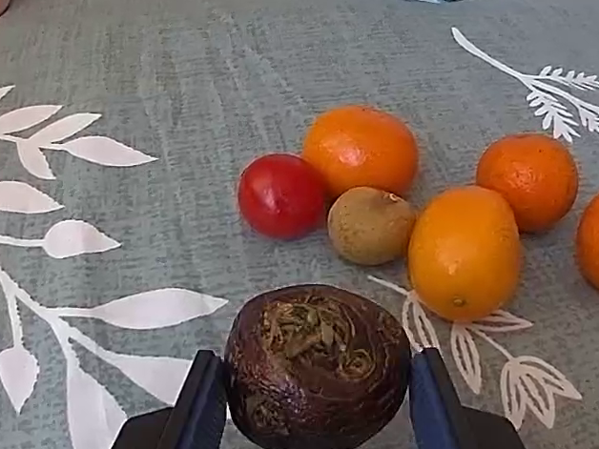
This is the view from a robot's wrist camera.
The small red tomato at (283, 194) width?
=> 30mm.
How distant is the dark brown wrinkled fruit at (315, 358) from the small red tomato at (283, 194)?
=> 88mm.
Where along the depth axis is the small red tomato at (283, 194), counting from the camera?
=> 193mm.
